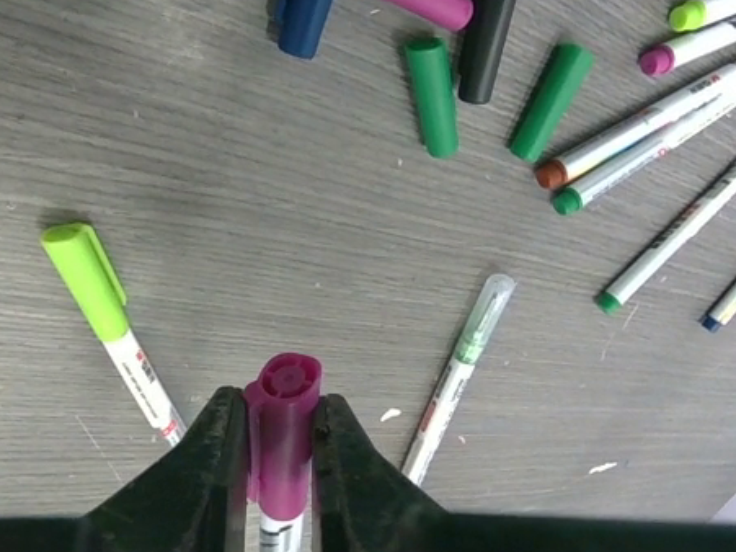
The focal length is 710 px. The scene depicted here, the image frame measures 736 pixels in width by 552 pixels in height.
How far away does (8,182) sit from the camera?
7.15 inches

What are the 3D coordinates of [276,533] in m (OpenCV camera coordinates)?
(-0.021, 0.057, 0.153)

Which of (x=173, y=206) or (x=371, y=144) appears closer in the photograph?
(x=173, y=206)

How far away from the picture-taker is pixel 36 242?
0.194 metres

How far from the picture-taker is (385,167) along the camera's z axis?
0.251m

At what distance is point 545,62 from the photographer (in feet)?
0.866

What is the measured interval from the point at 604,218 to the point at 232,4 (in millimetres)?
210

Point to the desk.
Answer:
[85,138]

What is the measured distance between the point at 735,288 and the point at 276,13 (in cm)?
34.8

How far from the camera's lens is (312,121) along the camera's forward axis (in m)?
0.224

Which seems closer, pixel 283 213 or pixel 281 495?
pixel 281 495

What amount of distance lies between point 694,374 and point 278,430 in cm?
42.9

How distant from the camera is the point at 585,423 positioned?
0.446 metres

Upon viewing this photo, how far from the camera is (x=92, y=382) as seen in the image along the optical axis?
23.1 cm

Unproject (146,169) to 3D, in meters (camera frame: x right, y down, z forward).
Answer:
(-0.065, -0.031, 0.202)

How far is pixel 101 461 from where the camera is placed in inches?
9.92

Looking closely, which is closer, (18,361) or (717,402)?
(18,361)

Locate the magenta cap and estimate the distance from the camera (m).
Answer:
[283, 397], 0.126 m

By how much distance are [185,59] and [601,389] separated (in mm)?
329
